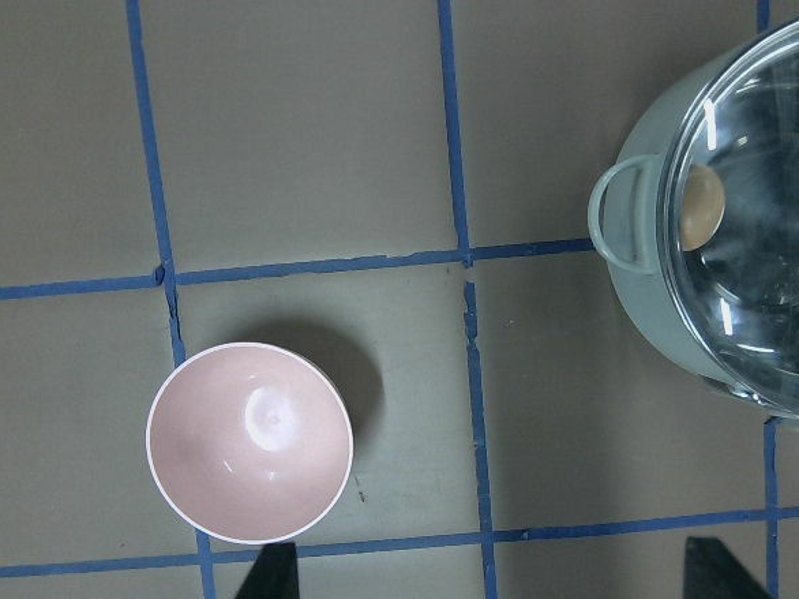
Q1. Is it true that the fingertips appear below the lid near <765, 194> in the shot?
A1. Yes.

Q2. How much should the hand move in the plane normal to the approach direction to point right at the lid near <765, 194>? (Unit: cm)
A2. It's 22.7 centimetres right and 12.2 centimetres up in the gripper's frame.

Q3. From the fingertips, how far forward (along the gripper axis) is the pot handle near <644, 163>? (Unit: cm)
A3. Still 24.1 centimetres.

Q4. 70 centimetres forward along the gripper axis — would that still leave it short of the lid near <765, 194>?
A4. no

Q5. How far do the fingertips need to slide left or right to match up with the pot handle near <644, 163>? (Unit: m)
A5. Something like 0.111 metres right.

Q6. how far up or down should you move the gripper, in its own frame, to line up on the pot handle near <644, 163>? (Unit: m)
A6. The gripper should go 0.132 metres up.

